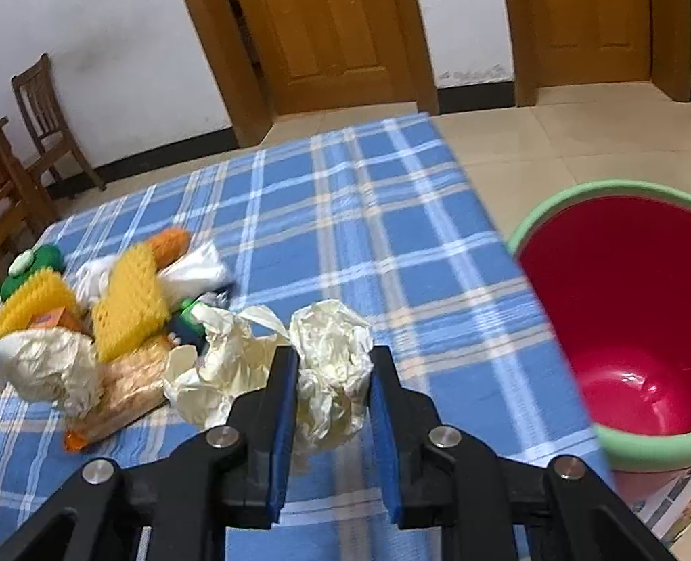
**Looking at this photo, what's the depth of the surface at (x=254, y=19) in m? Use a full sentence.**
The z-distance from the camera to the surface at (x=254, y=19) is 1.77 m.

**How far is the surface at (x=530, y=11) beyond the surface at (x=633, y=233) as seen from the camera in m? Use a full sentence.**
Relative to the camera, the surface at (x=530, y=11) is deeper than the surface at (x=633, y=233) by 1.15 m.

**i need the depth for the surface at (x=105, y=430)
[m] Use a full sentence.**
From the viewpoint of this photo, the surface at (x=105, y=430) is 0.22 m away.

**What's the spatial distance between the surface at (x=105, y=430) and the surface at (x=254, y=19) in m? Use a full sentence.**
The vector from the surface at (x=105, y=430) to the surface at (x=254, y=19) has a length of 2.12 m.

**Estimate depth: the surface at (x=579, y=158). [m] Use a full sentence.**
In this image, the depth of the surface at (x=579, y=158) is roughly 1.24 m.

**Am I right that the surface at (x=120, y=134) is closer to the camera than the surface at (x=457, y=123), or not? Yes or no?**
no

**what is distance between the surface at (x=457, y=123) and the surface at (x=530, y=11)
[m] Use a full sentence.**
A string stretched from the surface at (x=457, y=123) to the surface at (x=530, y=11) would measure 0.69 m.

